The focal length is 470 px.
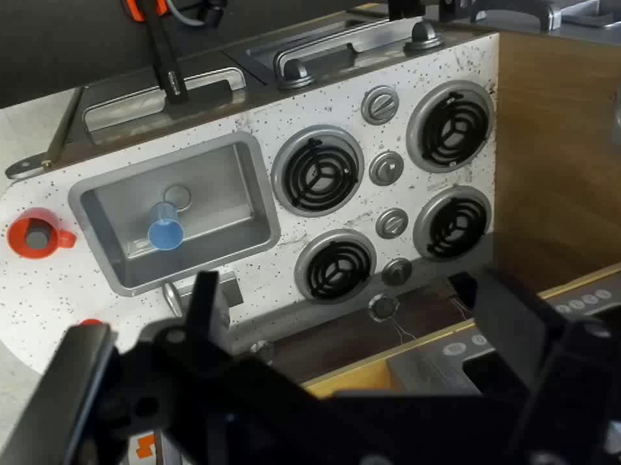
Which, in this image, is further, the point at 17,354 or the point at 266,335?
the point at 266,335

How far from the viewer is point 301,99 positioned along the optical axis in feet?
2.010

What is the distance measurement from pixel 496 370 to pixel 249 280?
355mm

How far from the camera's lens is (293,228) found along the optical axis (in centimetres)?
68.4

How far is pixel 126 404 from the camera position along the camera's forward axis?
0.108m

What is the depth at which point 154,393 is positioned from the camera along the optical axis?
110 millimetres

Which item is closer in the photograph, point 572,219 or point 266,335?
point 572,219

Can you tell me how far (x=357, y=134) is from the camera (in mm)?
660

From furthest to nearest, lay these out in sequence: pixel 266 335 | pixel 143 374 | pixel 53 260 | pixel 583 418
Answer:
pixel 266 335, pixel 53 260, pixel 143 374, pixel 583 418

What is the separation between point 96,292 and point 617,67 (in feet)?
2.203

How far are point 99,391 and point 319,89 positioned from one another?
1.866 feet

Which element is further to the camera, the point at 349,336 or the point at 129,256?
the point at 349,336

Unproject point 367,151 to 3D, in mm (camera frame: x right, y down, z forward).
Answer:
(78, -114, 677)

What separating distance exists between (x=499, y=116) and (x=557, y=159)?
0.111 metres

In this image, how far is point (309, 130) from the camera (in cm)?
63.1

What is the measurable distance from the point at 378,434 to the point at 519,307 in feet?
0.265

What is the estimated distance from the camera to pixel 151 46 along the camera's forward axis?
0.384 metres

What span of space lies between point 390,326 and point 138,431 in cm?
67.6

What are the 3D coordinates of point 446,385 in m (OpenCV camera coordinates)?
(0.130, 0.149, 0.474)

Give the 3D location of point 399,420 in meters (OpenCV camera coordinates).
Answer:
(0.016, 0.035, 0.090)

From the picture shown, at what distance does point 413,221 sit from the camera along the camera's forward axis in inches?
29.99

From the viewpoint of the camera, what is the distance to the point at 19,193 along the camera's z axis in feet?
1.770

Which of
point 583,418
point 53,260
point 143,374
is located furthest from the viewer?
point 53,260
